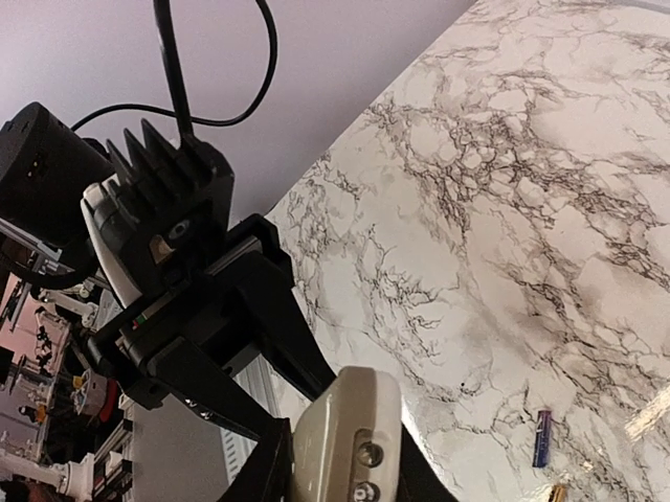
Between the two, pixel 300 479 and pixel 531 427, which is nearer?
pixel 300 479

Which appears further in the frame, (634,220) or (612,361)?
(634,220)

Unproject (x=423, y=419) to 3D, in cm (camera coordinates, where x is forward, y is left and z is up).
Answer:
(28.0, -8.4, -14.8)

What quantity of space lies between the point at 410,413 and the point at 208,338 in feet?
0.73

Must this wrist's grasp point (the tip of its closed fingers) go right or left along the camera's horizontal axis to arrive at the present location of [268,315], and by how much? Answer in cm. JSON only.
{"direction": "left", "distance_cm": 2.5}

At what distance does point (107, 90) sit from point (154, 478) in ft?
2.34

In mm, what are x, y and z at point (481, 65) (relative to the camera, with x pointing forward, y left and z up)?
(445, -224, 265)

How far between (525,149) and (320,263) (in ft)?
0.97

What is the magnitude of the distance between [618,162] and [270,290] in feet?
1.05

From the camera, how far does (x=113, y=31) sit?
0.45 metres

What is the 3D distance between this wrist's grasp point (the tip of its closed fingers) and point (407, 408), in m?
0.23

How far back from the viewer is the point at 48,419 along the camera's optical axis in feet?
7.05

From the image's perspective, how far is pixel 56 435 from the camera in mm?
2180

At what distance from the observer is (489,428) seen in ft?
0.78

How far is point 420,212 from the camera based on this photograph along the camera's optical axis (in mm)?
403

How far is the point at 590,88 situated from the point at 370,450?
425 millimetres

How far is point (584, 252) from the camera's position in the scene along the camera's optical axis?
0.803 ft

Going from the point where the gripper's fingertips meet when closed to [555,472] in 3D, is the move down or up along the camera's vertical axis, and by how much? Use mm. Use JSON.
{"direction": "down", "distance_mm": 106}

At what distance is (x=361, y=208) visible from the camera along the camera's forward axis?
486mm

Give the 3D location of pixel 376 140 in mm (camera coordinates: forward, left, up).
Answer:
(539, -77, 167)

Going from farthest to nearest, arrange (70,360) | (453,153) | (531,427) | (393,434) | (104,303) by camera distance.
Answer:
1. (70,360)
2. (104,303)
3. (453,153)
4. (531,427)
5. (393,434)

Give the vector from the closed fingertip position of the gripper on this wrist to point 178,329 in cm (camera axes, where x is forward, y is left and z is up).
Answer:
(3.4, 5.9, 2.0)

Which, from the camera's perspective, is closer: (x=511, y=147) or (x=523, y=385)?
(x=523, y=385)

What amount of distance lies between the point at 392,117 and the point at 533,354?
42.1cm

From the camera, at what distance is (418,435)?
0.28m

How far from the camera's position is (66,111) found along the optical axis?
0.50m

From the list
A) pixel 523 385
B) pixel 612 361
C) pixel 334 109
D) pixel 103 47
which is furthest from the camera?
pixel 334 109
